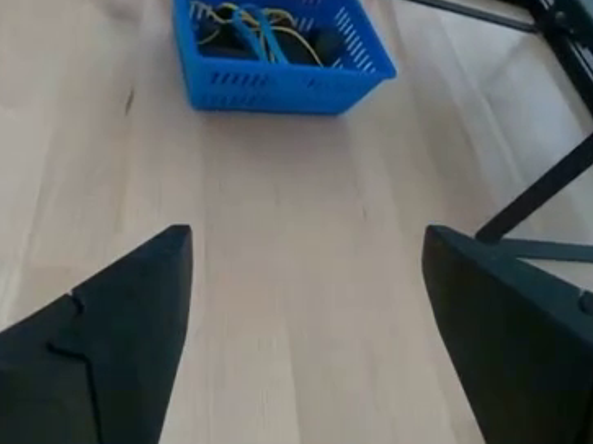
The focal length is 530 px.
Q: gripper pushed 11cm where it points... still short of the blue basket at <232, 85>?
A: Yes.
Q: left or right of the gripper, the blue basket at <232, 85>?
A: Hmm, left.
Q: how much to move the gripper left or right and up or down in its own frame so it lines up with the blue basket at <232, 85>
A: It's 3.4cm to the left and 2.3cm down in the gripper's frame.
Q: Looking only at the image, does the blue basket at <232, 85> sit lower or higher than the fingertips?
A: The blue basket at <232, 85> is higher in the image.
